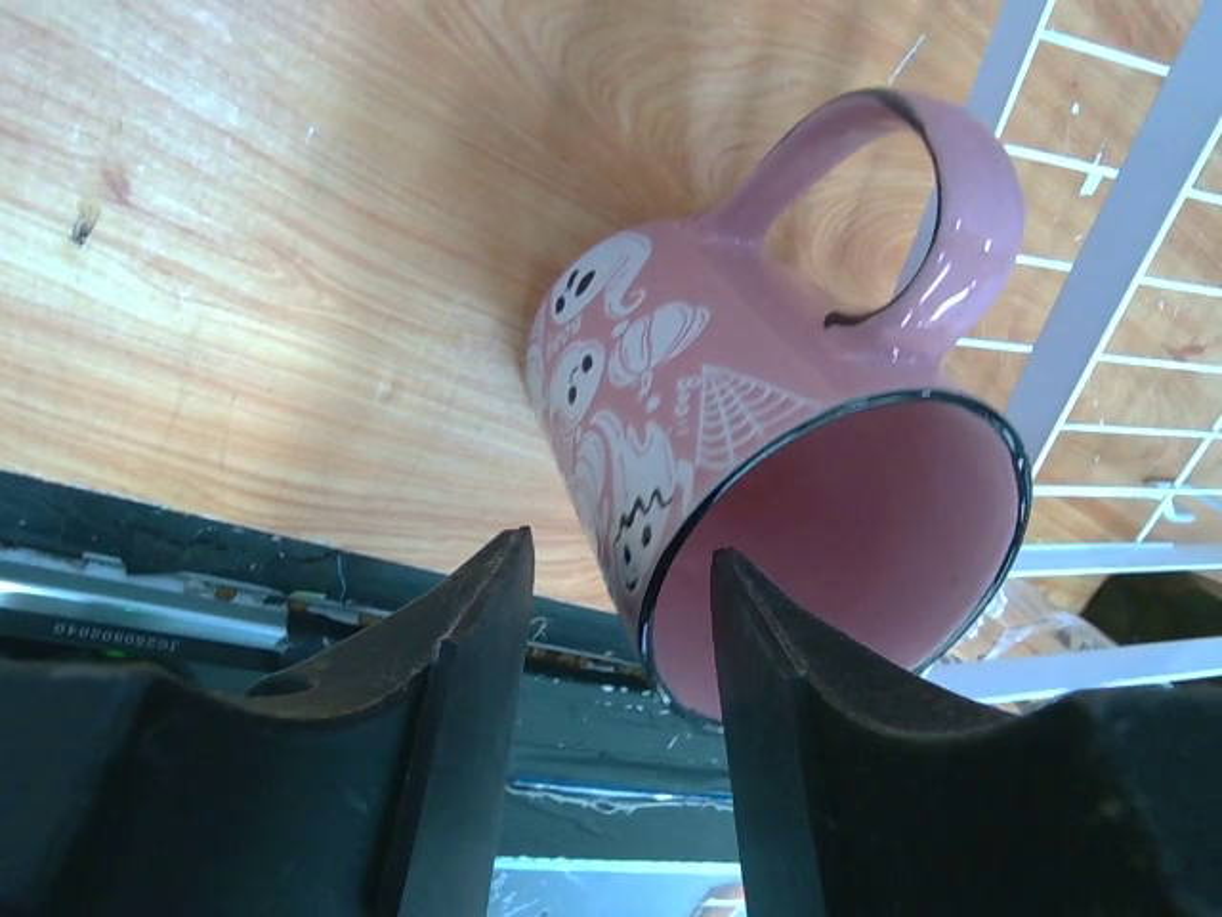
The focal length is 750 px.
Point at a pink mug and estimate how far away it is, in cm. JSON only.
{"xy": [718, 409], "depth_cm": 13.3}
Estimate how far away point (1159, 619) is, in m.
0.379
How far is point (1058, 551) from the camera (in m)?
0.296
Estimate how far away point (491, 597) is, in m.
0.108
